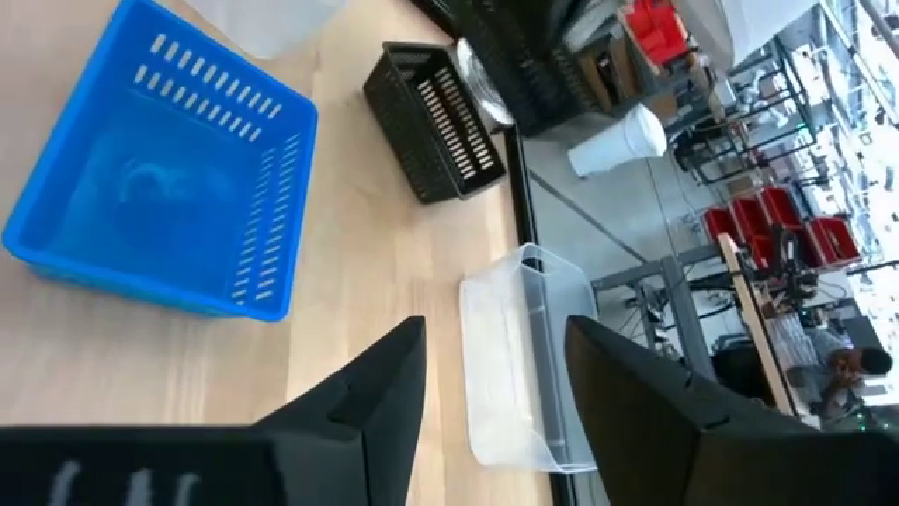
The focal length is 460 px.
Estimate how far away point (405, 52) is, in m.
0.422
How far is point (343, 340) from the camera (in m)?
0.324
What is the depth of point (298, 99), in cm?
28.8
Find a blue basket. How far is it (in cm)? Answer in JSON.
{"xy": [158, 217], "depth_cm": 25.4}
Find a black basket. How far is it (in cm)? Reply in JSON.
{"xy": [403, 90], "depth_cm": 39.1}
